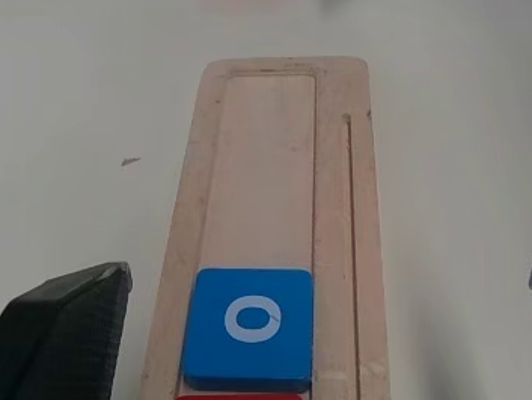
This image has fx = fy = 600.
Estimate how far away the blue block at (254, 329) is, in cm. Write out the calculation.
True size ≈ 3.1 cm
Endpoints: (188, 328), (313, 331)
Apparent size = √((313 − 188)² + (331 − 328)²) = 125 px
Distance from the camera = focal length × true size ÷ apparent size = 600 × 3.1 ÷ 125 = 14.9 cm
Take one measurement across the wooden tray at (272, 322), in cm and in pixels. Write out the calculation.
True size ≈ 6.0 cm
Endpoints: (152, 322), (385, 322)
Apparent size = 385 − 152 = 233 px
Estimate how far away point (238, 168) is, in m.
0.192
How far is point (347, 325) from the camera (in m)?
0.155
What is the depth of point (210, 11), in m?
0.255
